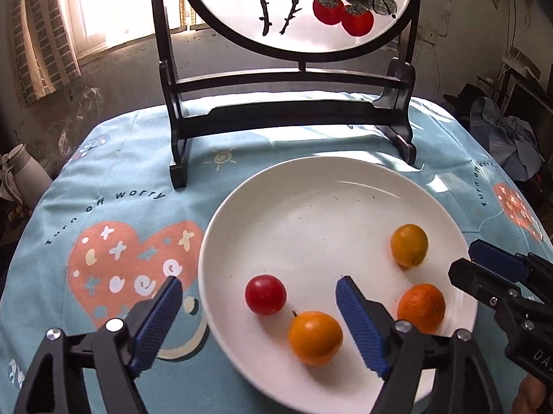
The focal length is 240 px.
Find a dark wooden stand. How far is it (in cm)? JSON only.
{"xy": [288, 115], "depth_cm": 30.8}
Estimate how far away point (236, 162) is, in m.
0.296
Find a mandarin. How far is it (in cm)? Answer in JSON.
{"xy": [421, 307], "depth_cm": 13.0}
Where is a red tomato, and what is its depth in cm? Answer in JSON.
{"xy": [265, 294], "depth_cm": 15.8}
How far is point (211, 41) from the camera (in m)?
0.678
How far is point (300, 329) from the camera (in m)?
0.136
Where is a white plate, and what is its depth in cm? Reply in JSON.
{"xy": [334, 202], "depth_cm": 24.6}
